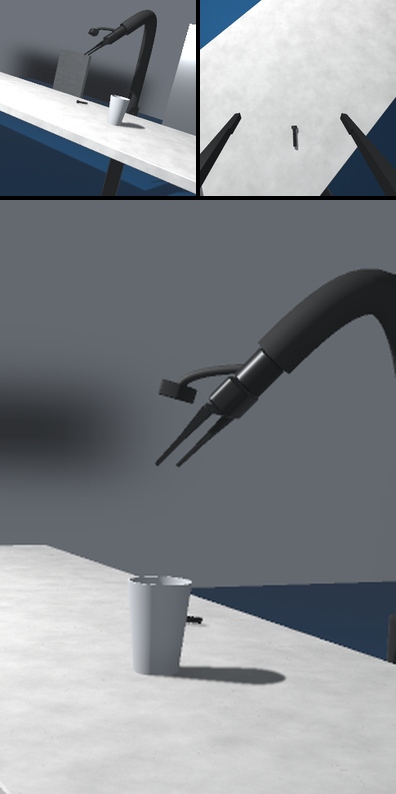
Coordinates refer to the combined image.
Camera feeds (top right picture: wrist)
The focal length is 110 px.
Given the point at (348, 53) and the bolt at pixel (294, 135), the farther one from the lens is the point at (348, 53).
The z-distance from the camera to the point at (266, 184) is 0.282 m.
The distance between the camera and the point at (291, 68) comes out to 0.362 m.
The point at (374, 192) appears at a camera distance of 0.869 m.
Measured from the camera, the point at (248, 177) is 0.283 m away.
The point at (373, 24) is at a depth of 0.415 m.
